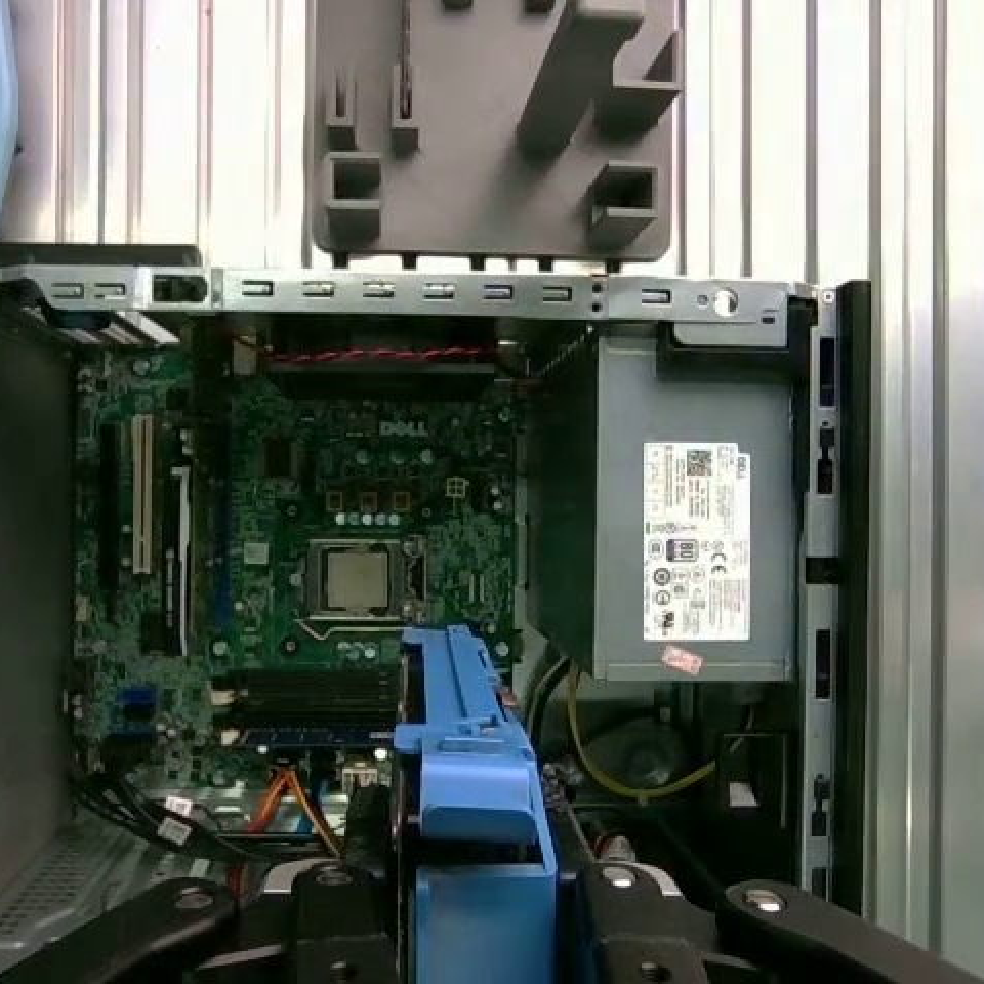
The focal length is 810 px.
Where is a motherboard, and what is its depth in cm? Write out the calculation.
Location: (255, 579)
Opposite edges: (77, 567), (515, 575)
Size in the image = sqrt((515 - 77)^2 + (575 - 567)^2) = 438 px
Actual size ≈ 24.2 cm
Depth = focal length * actual size / size in the image = 810 * 24.2 / 438 = 44.8 cm
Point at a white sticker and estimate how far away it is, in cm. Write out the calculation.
Location: (695, 482)
Opposite edges: (697, 443), (697, 638)
Size in the image = 638 - 443 = 195 px
Actual size ≈ 7.6 cm
Depth = focal length * actual size / size in the image = 810 * 7.6 / 195 = 31.6 cm
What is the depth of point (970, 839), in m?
0.480
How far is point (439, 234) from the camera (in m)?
0.462
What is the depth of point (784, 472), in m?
0.316
